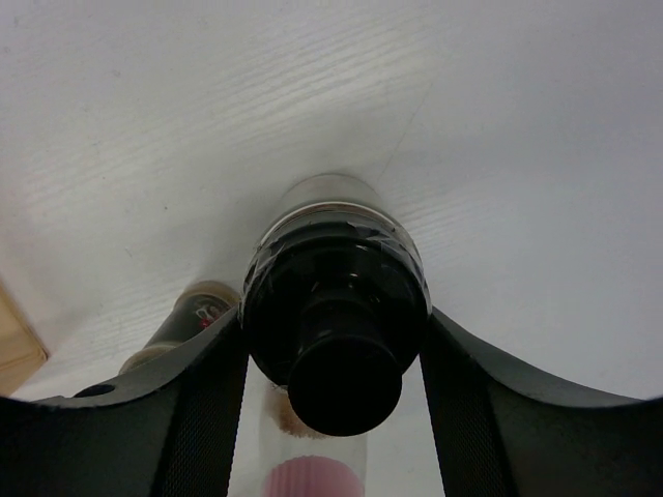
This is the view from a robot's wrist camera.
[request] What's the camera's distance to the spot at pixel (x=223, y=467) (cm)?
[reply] 10.9
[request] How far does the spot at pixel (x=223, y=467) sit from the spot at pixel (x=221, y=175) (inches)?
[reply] 5.8
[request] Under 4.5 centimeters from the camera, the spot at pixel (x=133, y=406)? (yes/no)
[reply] No.
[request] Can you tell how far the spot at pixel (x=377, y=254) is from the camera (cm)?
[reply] 11.5
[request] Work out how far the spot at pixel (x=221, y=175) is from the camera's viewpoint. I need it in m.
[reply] 0.215
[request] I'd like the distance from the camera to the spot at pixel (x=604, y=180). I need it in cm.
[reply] 22.4
